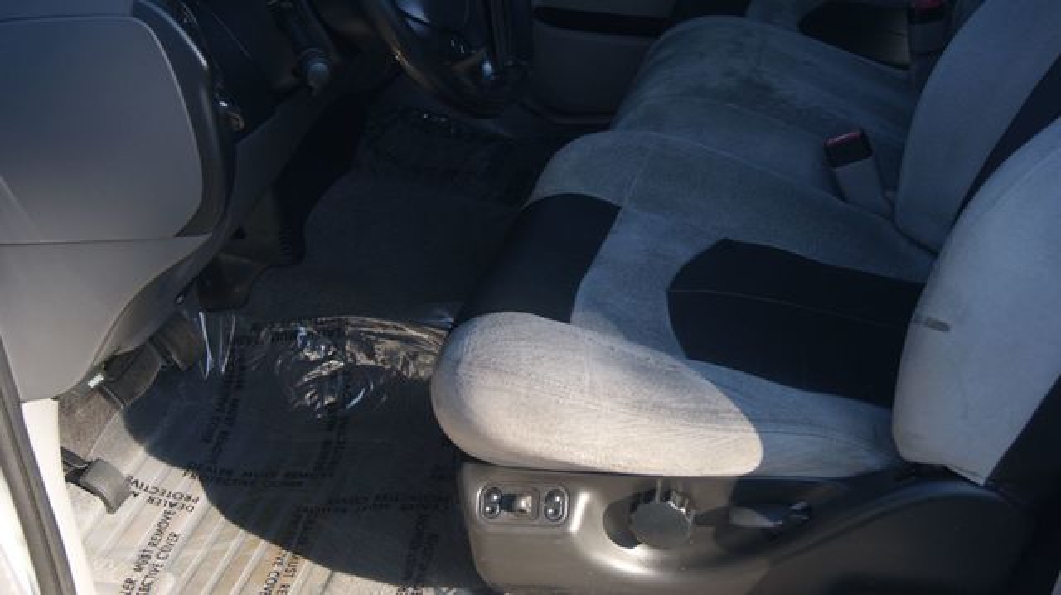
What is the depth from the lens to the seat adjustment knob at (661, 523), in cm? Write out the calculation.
Edge pixels: (629, 519), (693, 519)
True span across the line of sight ≈ 5.9 cm
Apparent span = 693 − 629 = 64 px
Focal length ≈ 1460 px
Distance = focal length × true span ÷ apparent span = 1460 × 5.9 ÷ 64 = 134.6 cm
